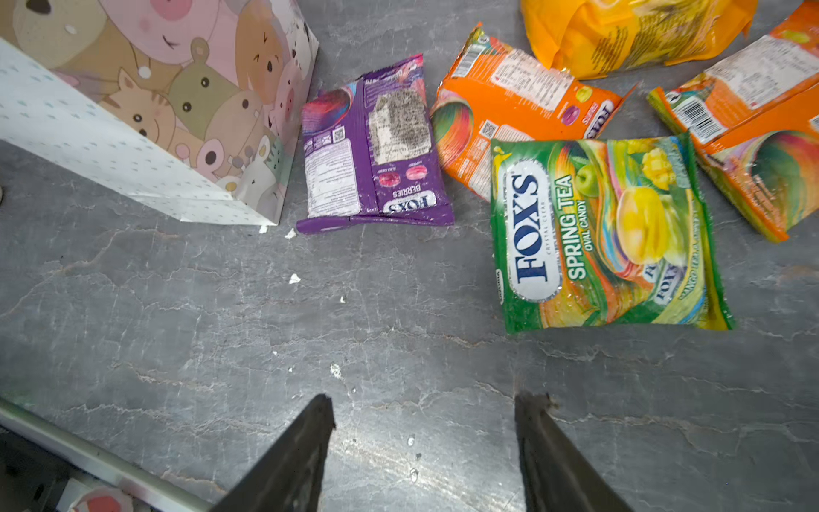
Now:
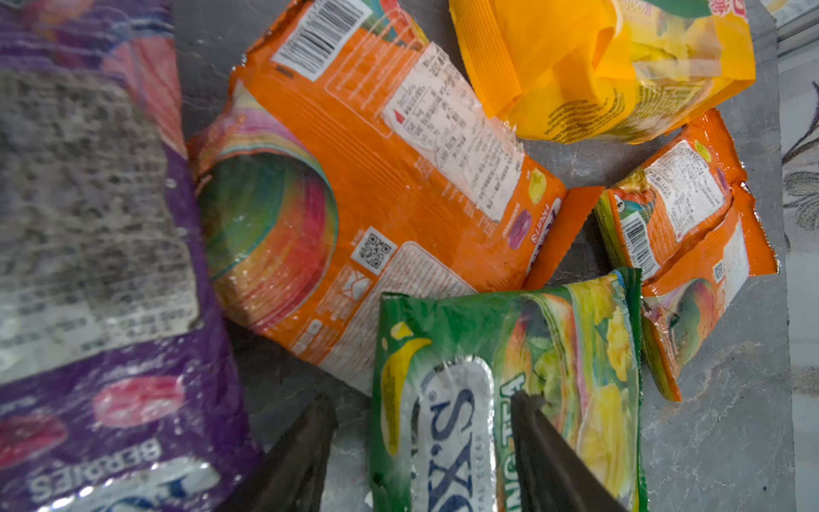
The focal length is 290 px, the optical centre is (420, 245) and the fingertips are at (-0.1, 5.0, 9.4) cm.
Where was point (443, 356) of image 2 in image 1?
[517, 159]
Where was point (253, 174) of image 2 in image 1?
[445, 110]
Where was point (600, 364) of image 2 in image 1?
[633, 174]
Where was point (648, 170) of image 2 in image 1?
[710, 68]
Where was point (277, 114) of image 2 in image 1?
[453, 90]
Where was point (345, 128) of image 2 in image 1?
[476, 87]
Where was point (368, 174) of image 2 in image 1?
[485, 101]
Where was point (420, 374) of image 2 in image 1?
[507, 165]
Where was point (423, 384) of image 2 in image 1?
[508, 167]
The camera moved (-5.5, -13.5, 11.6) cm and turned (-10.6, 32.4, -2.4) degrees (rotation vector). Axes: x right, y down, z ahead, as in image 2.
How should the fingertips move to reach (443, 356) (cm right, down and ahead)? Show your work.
In image 1: (517, 159)
Lens distortion: small
With the camera's turn undone = (517, 159) rotated by (10.6, -32.4, 2.4) degrees = (354, 100)
Parallax in y = 100 − 356 = -256 px
Pixels from centre = 100 − 245 = -145 px
Depth = (focal length × move down − pixels from centre × move ahead) ÷ parallax = (290 × (-13.5) − (-145) × 11.6) ÷ (-256) = (-3915 − (-1682)) ÷ (-256) = -2233 ÷ (-256) = 8.7 cm
Right of the camera ≈ 0.7 cm
Down from the camera ≈ 3.1 cm
From the fingertips = (right, down, depth) − fingertips = (0.7, 3.1, 8.7) − (-0.1, 5.0, 9.4) = (0.8, -1.9, -0.7) cm
Would the fingertips close on that exact spot? no
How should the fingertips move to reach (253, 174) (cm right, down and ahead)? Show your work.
In image 1: (445, 110)
Lens distortion: small, but non-square pixels can throw off triangulation
Depth ≈ 8.5 cm
Right of the camera = (x − centre x) × depth ÷ focal length = (253 − 420) × 8.5 ÷ 290 = -4.9 cm
Down from the camera = (y − centre y) × depth ÷ focal length = (174 − 245) × 8.5 ÷ 290 = -2.1 cm
From the fingertips = (right, down, depth) − fingertips = (-4.9, -2.1, 8.5) − (-0.1, 5.0, 9.4) = (-4.8, -7.1, -0.9) cm
Would the fingertips close on that exact spot? no
